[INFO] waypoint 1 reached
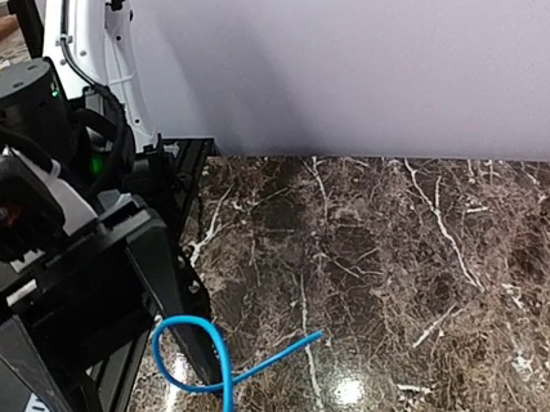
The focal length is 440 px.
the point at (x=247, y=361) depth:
19.1 inches
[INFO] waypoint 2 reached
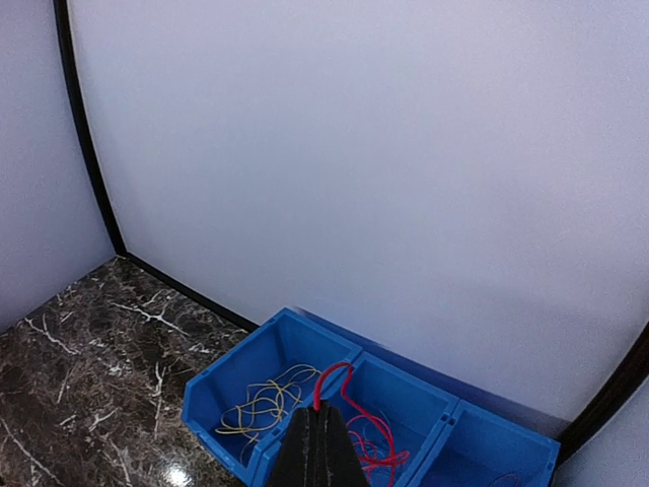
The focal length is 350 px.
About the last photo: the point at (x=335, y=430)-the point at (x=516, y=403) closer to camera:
The point at (x=335, y=430)
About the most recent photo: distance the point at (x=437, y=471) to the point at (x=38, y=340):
34.3 inches
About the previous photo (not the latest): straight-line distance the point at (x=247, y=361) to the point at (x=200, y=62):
19.2 inches
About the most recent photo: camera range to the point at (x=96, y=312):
28.1 inches
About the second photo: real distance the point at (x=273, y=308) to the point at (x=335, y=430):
22.4 inches
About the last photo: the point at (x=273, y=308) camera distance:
25.0 inches
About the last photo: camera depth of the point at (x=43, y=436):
16.8 inches
